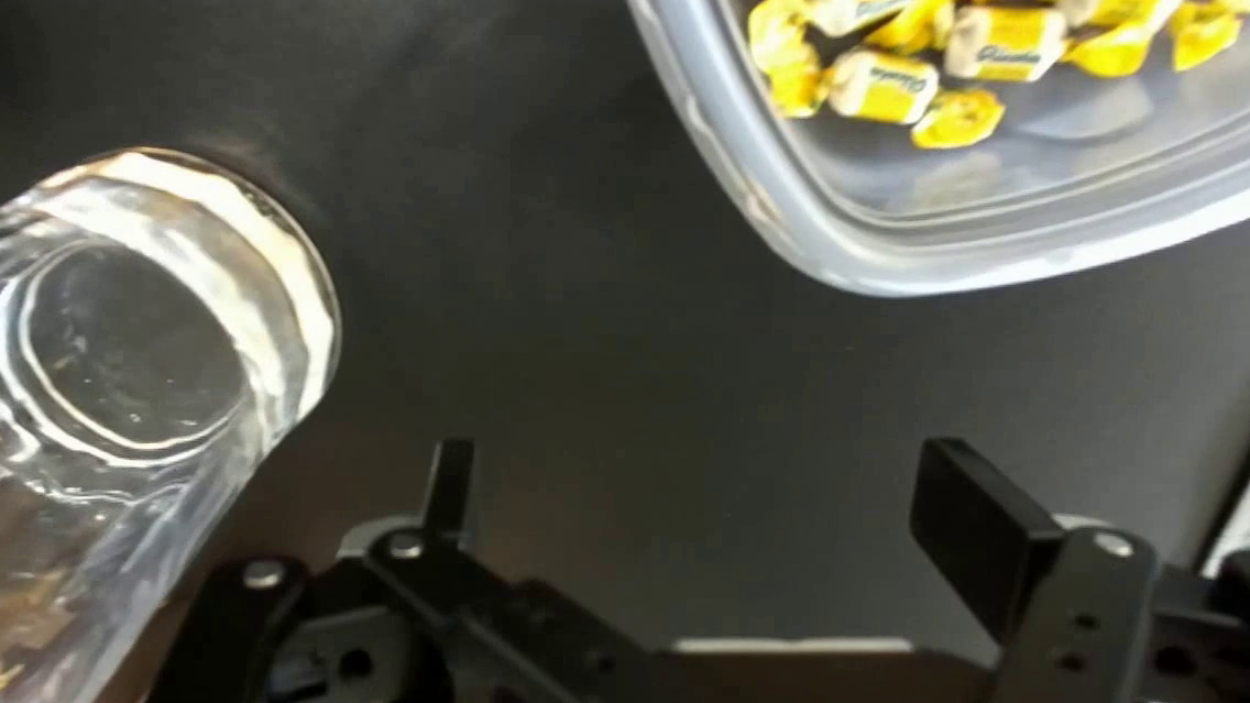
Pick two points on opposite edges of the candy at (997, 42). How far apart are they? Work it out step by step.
Real size ≈ 2.5 cm
Opposite edges: (950, 40), (1064, 47)
Size in the image = √((1064 − 950)² + (47 − 40)²) = 114 px
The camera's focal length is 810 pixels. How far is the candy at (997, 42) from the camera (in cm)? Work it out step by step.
Distance = focal length × real size / size in the image = 810 × 2.5 / 114 = 17.8 cm
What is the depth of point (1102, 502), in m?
0.255
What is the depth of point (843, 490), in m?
0.259
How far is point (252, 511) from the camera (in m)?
0.278
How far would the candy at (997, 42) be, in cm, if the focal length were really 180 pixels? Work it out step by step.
Distance = focal length × real size / size in the image = 180 × 2.5 / 114 = 3.9 cm
